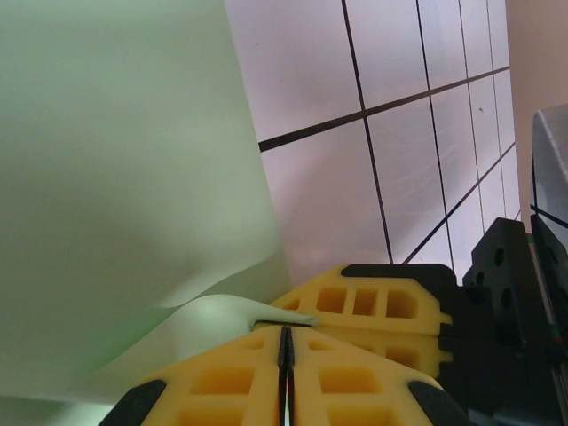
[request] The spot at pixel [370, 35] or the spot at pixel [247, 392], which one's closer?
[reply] The spot at pixel [247, 392].
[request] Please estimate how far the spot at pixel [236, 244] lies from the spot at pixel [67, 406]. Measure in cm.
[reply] 6.8cm.
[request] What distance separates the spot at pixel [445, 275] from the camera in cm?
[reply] 12.0cm.
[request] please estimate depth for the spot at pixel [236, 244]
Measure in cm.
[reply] 12.9cm.
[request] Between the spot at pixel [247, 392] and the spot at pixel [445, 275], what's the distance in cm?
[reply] 8.1cm.
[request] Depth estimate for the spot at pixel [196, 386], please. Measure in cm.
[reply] 6.4cm.
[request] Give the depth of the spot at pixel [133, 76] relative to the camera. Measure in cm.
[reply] 10.1cm.
